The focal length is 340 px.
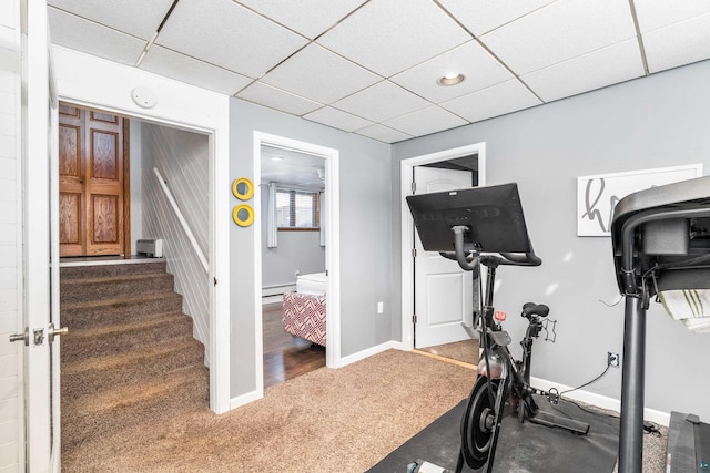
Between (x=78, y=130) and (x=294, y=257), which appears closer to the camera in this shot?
(x=78, y=130)

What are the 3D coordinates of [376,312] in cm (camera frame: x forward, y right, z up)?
(380, 24, -86)

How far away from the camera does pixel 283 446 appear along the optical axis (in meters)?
2.10

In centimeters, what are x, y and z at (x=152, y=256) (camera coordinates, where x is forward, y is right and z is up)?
(391, -233, -23)

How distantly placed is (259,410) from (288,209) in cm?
519

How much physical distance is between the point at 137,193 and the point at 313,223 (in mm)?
3850

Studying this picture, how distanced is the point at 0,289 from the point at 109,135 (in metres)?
3.75

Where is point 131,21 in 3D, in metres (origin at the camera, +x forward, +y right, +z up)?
(1.73, -1.14, 1.10)

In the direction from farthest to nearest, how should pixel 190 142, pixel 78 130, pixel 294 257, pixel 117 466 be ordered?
pixel 294 257 → pixel 78 130 → pixel 190 142 → pixel 117 466

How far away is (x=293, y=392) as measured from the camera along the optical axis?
9.30 feet

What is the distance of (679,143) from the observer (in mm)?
2217

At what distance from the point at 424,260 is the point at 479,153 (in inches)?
51.3

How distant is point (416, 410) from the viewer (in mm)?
2514

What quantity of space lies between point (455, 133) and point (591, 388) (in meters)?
2.46

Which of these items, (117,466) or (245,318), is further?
(245,318)

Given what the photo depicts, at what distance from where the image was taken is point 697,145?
2158mm

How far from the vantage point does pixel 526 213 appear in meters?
2.89

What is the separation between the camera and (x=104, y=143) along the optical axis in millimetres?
4148

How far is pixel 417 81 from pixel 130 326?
2948 mm

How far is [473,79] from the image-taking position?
2.36m

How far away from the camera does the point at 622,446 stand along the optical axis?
0.63 metres

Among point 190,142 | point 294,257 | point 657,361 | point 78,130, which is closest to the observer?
point 657,361

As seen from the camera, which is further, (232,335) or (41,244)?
(232,335)
